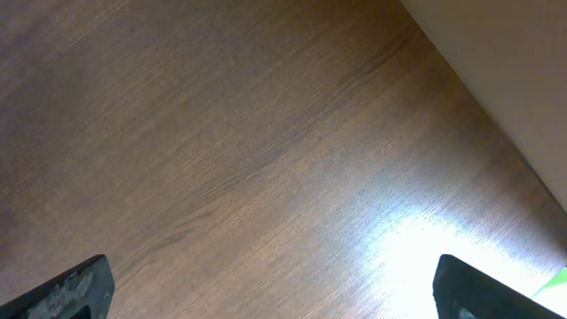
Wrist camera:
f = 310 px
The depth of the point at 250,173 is 40.1 cm.
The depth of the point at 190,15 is 39.5 cm.
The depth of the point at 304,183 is 40.8 cm.
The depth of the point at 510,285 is 44.0 cm.
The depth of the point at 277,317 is 40.3 cm.
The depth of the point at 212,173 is 39.6 cm.
